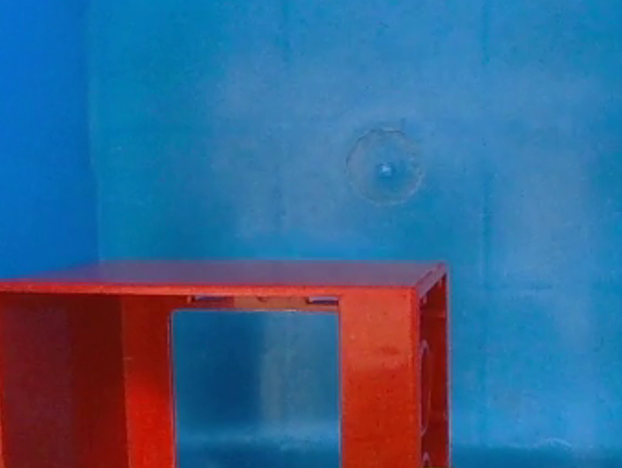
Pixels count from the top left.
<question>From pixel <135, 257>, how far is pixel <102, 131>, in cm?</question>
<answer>About 2.8 cm, straight-line.</answer>
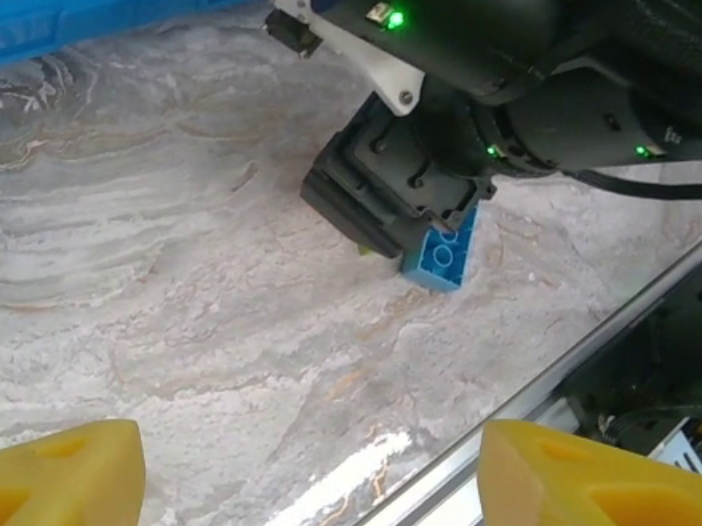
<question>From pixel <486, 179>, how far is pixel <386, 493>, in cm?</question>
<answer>About 18.8 cm, straight-line.</answer>
